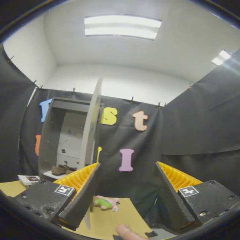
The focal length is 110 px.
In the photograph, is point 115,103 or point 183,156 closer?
point 183,156

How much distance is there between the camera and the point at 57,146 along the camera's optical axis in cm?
81.5

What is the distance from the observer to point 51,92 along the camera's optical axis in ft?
3.921

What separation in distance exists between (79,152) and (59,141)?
20.9cm

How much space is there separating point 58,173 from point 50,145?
263 millimetres

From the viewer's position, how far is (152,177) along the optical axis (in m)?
0.960

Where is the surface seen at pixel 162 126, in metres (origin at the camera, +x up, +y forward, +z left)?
(-0.091, 1.184, -0.498)

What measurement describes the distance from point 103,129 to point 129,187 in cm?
77.5

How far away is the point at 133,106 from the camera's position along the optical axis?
49.38 inches

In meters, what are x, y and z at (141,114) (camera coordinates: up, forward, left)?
(0.072, 1.204, -0.243)

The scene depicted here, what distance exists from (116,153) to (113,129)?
291 mm

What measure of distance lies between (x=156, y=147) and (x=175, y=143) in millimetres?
240

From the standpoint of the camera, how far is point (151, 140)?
43.41 inches

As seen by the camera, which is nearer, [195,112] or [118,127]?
[195,112]

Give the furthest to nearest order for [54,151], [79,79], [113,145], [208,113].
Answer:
1. [79,79]
2. [113,145]
3. [54,151]
4. [208,113]

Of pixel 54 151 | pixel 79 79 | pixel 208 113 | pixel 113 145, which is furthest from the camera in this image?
pixel 79 79

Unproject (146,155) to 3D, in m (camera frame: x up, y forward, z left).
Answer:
(-0.431, 1.044, -0.266)

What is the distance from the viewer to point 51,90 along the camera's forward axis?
3.961 feet

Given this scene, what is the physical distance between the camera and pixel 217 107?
471 mm

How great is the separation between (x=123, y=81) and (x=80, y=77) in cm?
72.3

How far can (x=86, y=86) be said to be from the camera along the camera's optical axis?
150.5 cm

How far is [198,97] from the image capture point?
0.667 meters

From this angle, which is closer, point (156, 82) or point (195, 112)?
point (195, 112)
